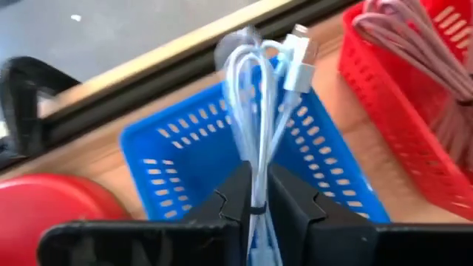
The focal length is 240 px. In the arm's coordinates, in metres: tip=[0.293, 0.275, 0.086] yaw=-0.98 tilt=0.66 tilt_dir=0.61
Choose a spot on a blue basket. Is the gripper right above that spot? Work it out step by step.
Blue basket: pixel (179, 146)
Where the gripper would land: (254, 190)
Gap right in the image ≈ -0.053 m
Gap up in the image ≈ 0.029 m
Image right, in the arm's axes = (cos(yaw), sin(yaw)) = (cos(-0.98), sin(-0.98)) = (0.557, -0.830)
Image up, in the arm's axes = (-sin(yaw), cos(yaw)) = (0.830, 0.557)
Move = gap right × image right + gap up × image up = -0.053 × (0.557, -0.830) + 0.029 × (0.830, 0.557) = (-0.005, 0.060) m
Goal = tip + move = (0.293, 0.275) + (-0.005, 0.060) = (0.288, 0.335) m
Distance to move = √((-0.005)² + 0.060²) = 0.060 m
Lined up (within 0.02 m)? 0.060 ≥ 0.02, so no
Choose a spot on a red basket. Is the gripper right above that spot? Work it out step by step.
Red basket: pixel (401, 97)
Where the gripper would land: (254, 190)
Gap right in the image ≈ 0.081 m
Gap up in the image ≈ 0.046 m
Image right, in the arm's axes = (cos(yaw), sin(yaw)) = (cos(-0.98), sin(-0.98)) = (0.557, -0.830)
Image up, in the arm's axes = (-sin(yaw), cos(yaw)) = (0.830, 0.557)
Move = gap right × image right + gap up × image up = 0.081 × (0.557, -0.830) + 0.046 × (0.830, 0.557) = (0.083, -0.042) m
Goal = tip + move = (0.293, 0.275) + (0.083, -0.042) = (0.376, 0.233) m
Distance to move = √(0.083² + (-0.042)²) = 0.093 m
Lined up (within 0.02 m)? 0.093 ≥ 0.02, so no
